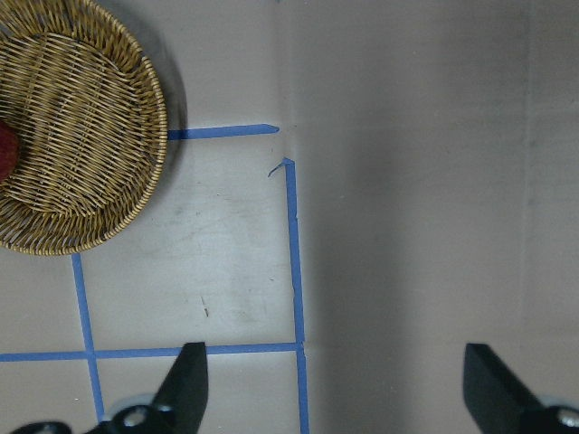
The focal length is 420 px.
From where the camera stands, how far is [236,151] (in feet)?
1.40

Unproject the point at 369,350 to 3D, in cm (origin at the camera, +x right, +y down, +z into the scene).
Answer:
(7.9, 14.6, 46.2)

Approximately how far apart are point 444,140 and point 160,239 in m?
0.31

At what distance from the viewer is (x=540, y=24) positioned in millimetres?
395

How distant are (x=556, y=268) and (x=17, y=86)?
22.76 inches

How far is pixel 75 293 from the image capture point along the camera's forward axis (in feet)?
1.51

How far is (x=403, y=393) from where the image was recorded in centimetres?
47.1

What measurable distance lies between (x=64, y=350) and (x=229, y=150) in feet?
0.97

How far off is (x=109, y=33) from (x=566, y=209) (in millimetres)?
475

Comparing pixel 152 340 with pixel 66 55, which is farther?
pixel 152 340

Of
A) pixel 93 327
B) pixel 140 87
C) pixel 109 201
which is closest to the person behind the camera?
pixel 140 87

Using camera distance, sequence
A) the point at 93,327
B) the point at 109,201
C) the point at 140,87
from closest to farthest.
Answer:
the point at 140,87 < the point at 109,201 < the point at 93,327

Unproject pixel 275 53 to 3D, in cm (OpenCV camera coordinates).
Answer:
(-2.1, -15.7, 40.7)

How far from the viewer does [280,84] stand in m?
0.41

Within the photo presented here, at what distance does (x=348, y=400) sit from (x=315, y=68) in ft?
1.17

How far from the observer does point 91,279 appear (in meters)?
0.46

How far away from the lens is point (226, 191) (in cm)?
43.5

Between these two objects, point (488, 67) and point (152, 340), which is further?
point (152, 340)

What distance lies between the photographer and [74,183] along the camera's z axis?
1.410 ft

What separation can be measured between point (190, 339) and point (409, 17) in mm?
399

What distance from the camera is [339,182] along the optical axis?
0.43 meters

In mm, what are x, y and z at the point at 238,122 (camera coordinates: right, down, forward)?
(-59, -94, 421)
